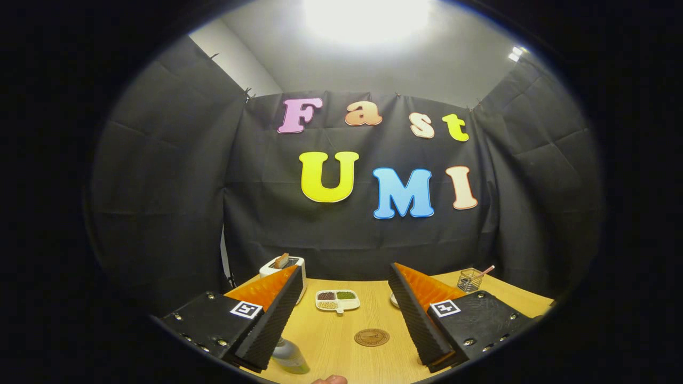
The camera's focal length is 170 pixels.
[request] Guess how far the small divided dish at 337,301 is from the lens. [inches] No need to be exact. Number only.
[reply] 21
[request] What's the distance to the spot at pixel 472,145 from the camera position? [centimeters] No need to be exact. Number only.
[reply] 94
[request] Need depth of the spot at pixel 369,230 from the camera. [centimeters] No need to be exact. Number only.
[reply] 85
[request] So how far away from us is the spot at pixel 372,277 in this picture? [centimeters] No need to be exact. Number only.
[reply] 80
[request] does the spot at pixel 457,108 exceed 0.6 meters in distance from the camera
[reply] Yes
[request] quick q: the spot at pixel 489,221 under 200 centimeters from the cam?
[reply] Yes
